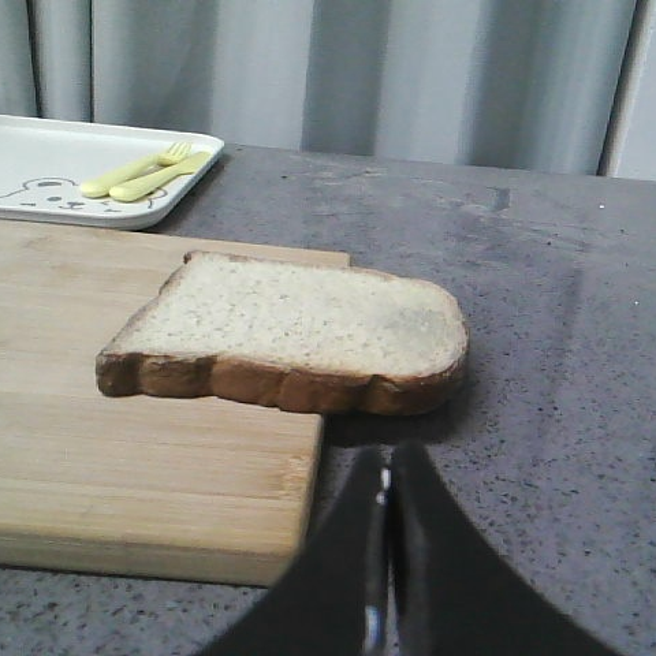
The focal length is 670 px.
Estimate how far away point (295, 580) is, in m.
0.07
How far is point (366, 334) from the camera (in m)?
0.28
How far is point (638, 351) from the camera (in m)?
0.36
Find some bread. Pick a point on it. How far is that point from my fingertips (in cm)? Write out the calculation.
Where the fingertips would meet: pixel (401, 497), depth ≈ 11.7 cm
Bread: pixel (293, 331), depth ≈ 27.6 cm
Ahead = object depth - fingertip depth = 27.6 - 11.7 = 15.9 cm
Right of the fingertips ≈ -4.0 cm
Down from the fingertips ≈ -2.4 cm
Straight-line distance = sqrt(ahead^2 + right^2 + down^2) = sqrt(15.9^2 + (-4.0)^2 + (-2.4)^2) = 16.6 cm
